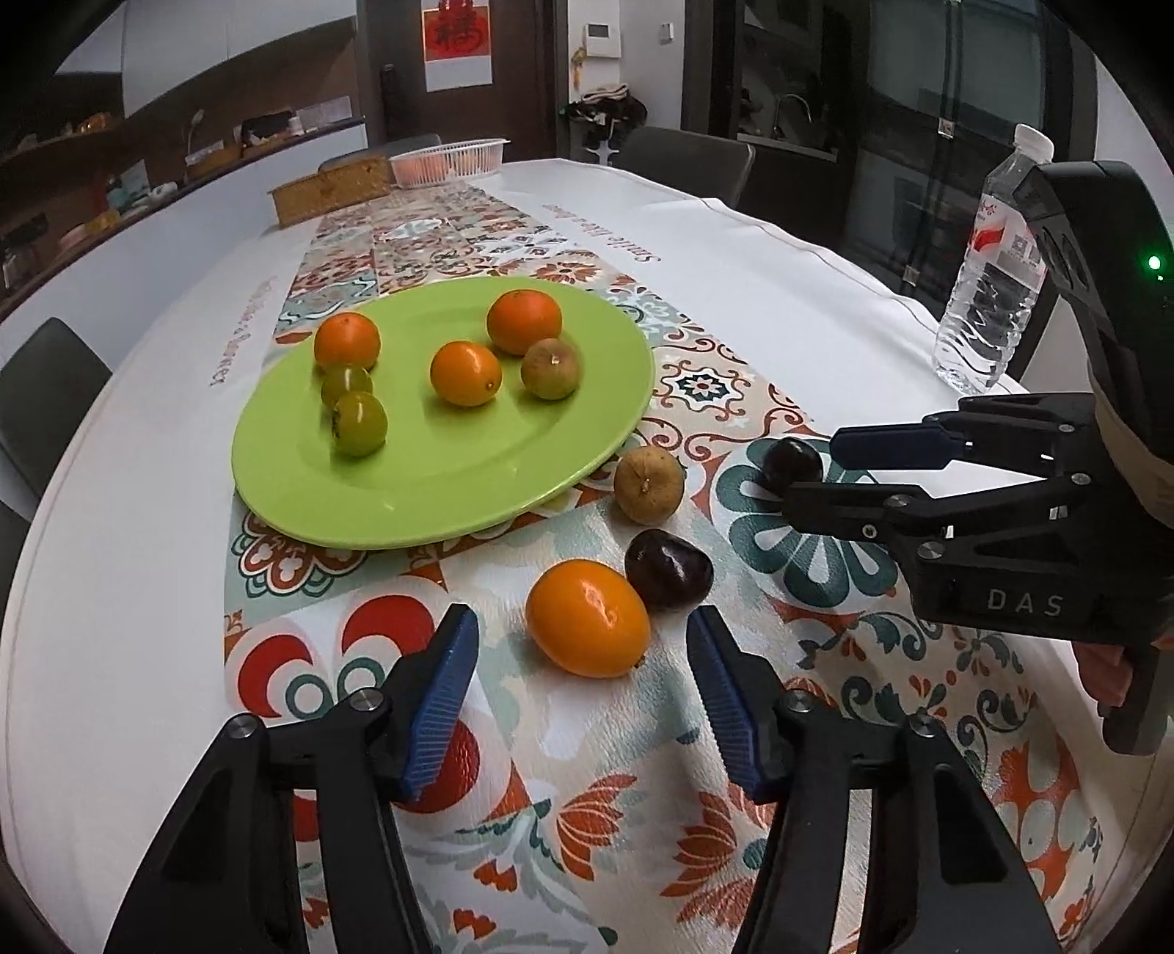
For the orange fruit at <587, 618>, the width is 3.7 centimetres.
Weighing the orange fruit at <587, 618> against the brown fruit at <648, 475> for camera distance, the nearer is the orange fruit.
In this photo, of the dark plum and the green plate, the one closer to the camera is the dark plum.
